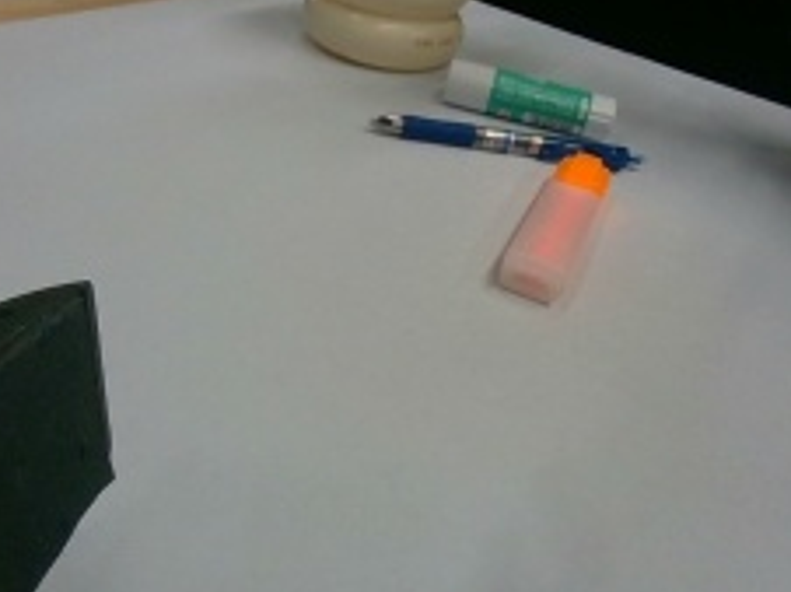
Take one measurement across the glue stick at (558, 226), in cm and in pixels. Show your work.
Real size ≈ 2.8 cm
Opposite edges: (525, 210), (585, 240)
Apparent size = √((585 − 525)² + (240 − 210)²) = 67 px
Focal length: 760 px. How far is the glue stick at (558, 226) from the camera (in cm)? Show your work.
Distance = focal length × real size / apparent size = 760 × 2.8 / 67 = 31.8 cm
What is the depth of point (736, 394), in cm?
26.7
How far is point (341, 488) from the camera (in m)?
0.201
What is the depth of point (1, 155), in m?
0.305
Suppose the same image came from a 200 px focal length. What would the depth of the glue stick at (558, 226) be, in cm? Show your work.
Distance = focal length × real size / apparent size = 200 × 2.8 / 67 = 8.4 cm
